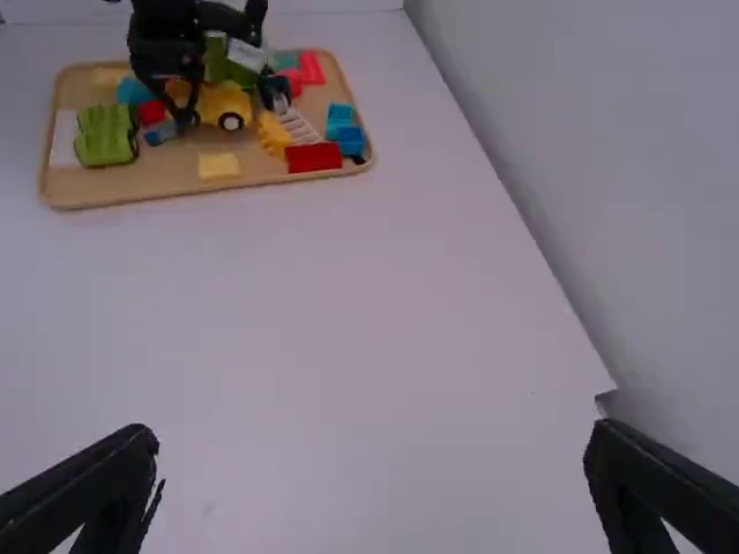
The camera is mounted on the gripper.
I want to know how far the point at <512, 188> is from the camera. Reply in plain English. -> It's about 59.5 centimeters away.
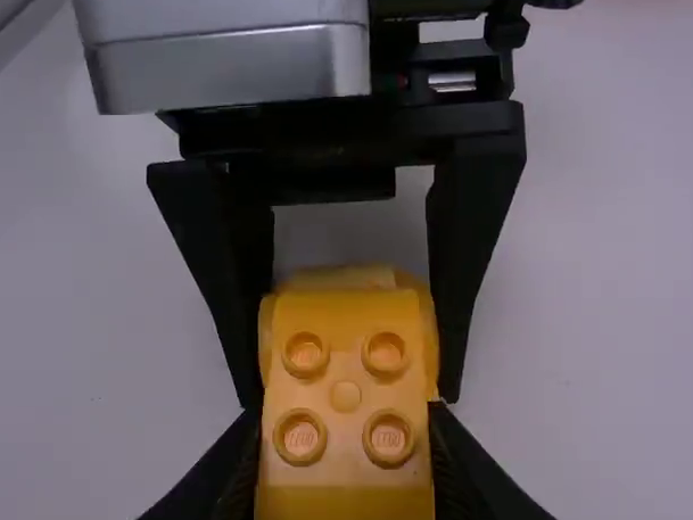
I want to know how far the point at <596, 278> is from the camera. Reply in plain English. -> It's about 18.1 centimeters away.
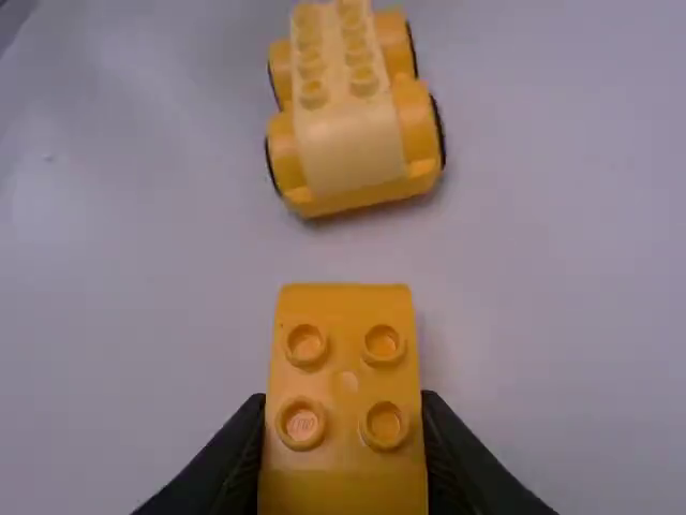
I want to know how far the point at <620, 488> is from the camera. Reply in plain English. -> It's about 9.8 centimeters away.
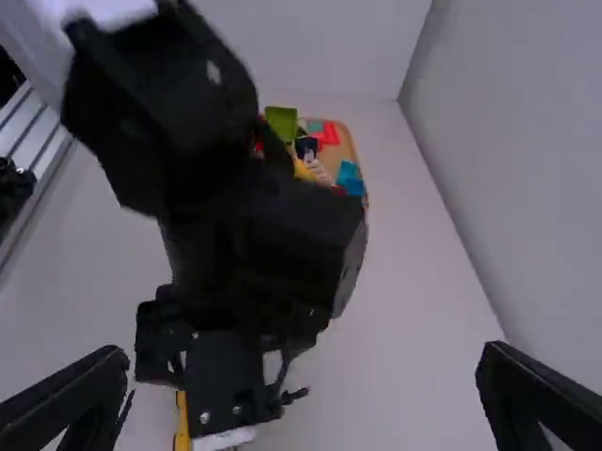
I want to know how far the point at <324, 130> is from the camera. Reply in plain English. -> It's about 76.9 centimeters away.
